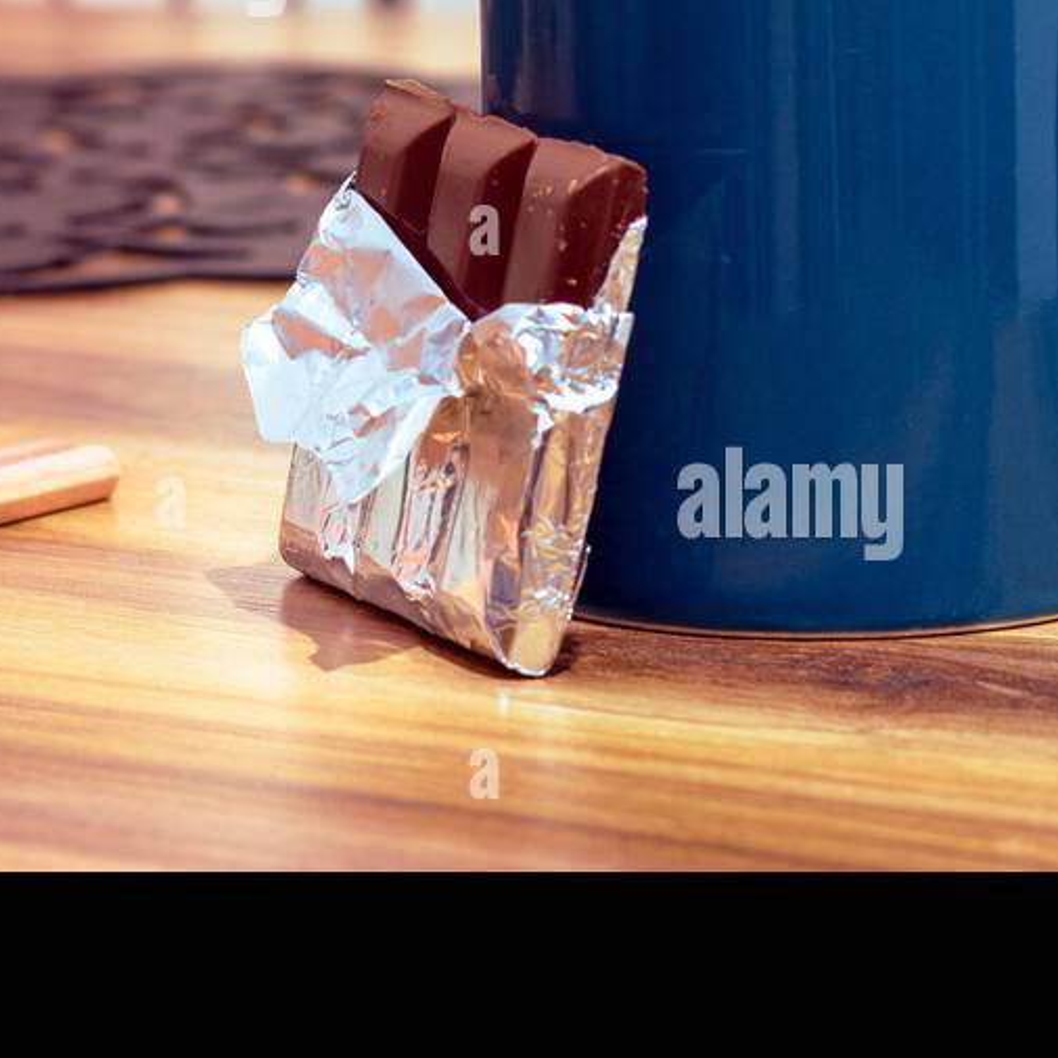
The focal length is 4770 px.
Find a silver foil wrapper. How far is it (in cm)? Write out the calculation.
Pixel: (435, 433)
Edge pixels: (327, 205), (550, 668)
Apparent size = √((550 - 327)² + (668 - 205)²) = 514 px
Actual size ≈ 6.3 cm
Depth = focal length · actual size / apparent size = 4770 · 6.3 / 514 = 58.5 cm
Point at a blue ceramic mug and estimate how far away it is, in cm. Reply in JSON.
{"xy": [904, 208], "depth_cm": 57.7}
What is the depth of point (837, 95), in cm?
57.6
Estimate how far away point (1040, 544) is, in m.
0.584
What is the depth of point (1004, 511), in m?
0.581
